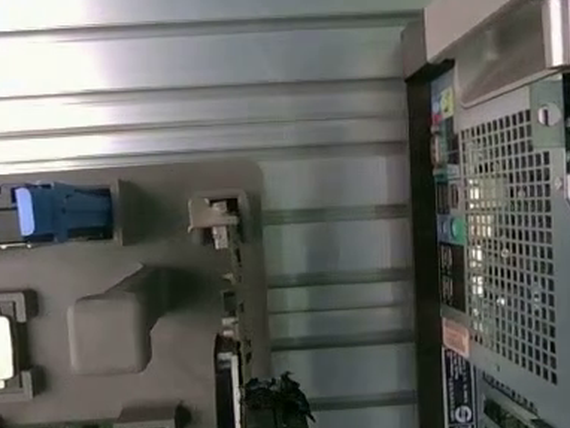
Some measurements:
**What's the extra depth of the gpu near (230,340) beyond the point at (132,348)?
1) 276 mm 2) 144 mm 3) 75 mm**
3

**Estimate the true distance between the point at (385,52) and the gpu near (230,340).
1) 327 mm 2) 125 mm 3) 78 mm 4) 202 mm**
4

**Give the depth of the point at (385,52) relative to the camera.
1) 533 mm 2) 371 mm**
2

**What distance is the point at (329,24) from the camera at?
1) 767 mm 2) 368 mm**
2

**Taking depth into account, what's the distance between the point at (14,257) and the point at (269,109)?
1) 87 mm 2) 42 mm 3) 20 mm 4) 181 mm**
4

**what depth is the point at (384,46) at
1) 227 mm 2) 371 mm**
2

**How far into the scene is the point at (318,284), counting from the camera?
1) 711 mm 2) 371 mm 3) 194 mm 4) 101 mm**
2

